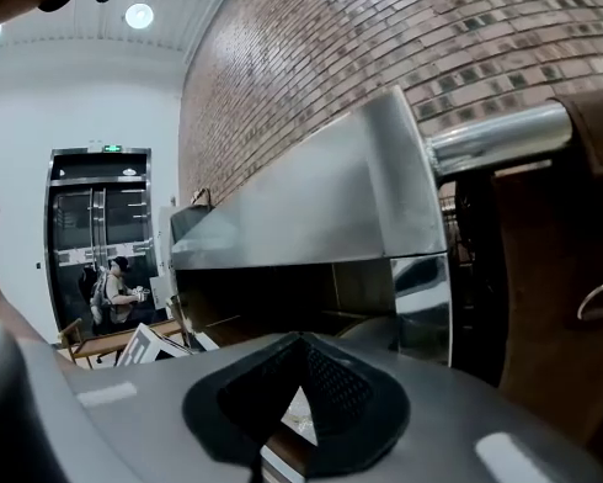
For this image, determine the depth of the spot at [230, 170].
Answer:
1.34 metres
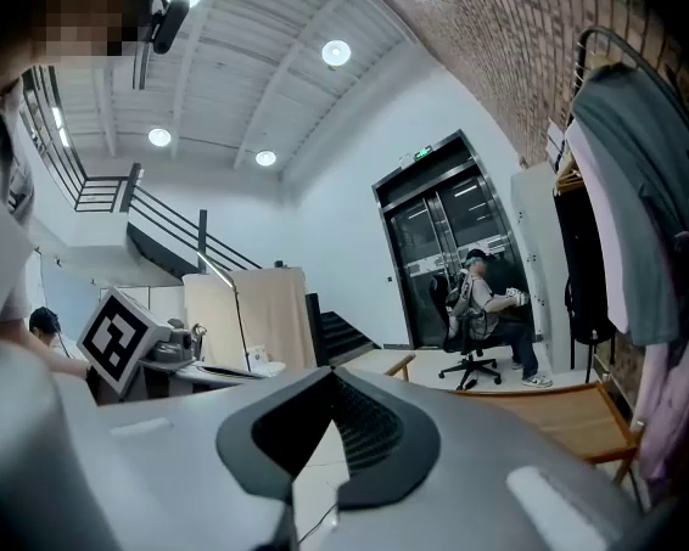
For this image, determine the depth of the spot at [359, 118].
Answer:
3.50 metres
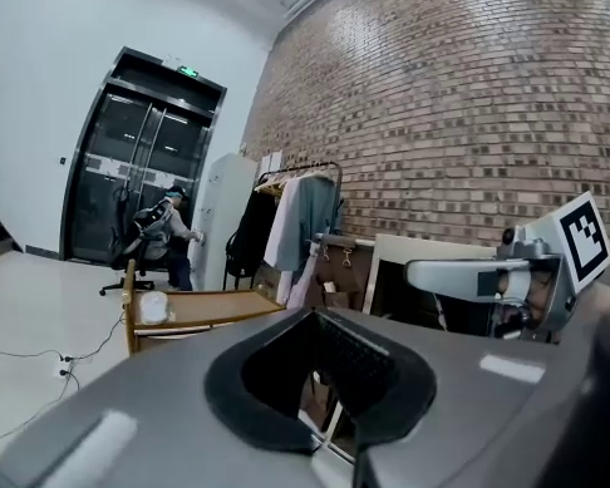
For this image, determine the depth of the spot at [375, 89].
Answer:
1.12 metres
